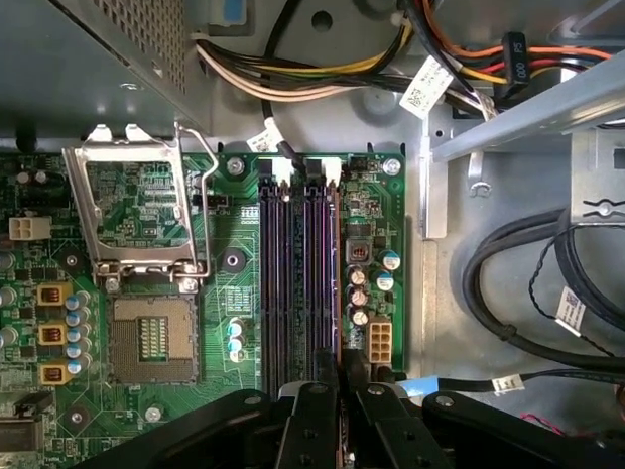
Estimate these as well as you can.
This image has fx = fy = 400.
Ranking the metal crossbar at pixel 532,112 and the open processor socket at pixel 154,339 by depth, the farther comes out as the open processor socket.
From where the picture was taken, the ram at pixel 338,274 is about 175mm away.
In this image, the depth of the spot at 422,355 is roughly 203mm.
Along the camera's viewing axis, the spot at 237,24 is 189mm out.
